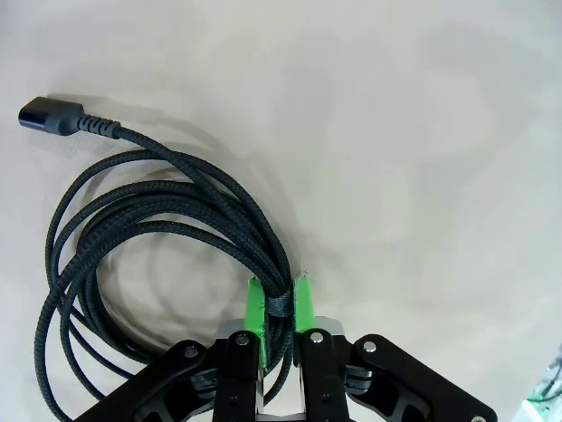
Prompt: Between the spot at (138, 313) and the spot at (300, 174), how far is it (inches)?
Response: They're about 4.4 inches apart.

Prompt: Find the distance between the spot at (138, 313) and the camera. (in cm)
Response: It's 16.0 centimeters away.

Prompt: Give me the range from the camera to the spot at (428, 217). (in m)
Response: Somewhere near 0.151 meters.

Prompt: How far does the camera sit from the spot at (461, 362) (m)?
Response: 0.193 meters from the camera.

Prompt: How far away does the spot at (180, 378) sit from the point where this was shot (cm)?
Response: Maybe 8.8 centimeters.

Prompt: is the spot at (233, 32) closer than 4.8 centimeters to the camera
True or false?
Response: False.

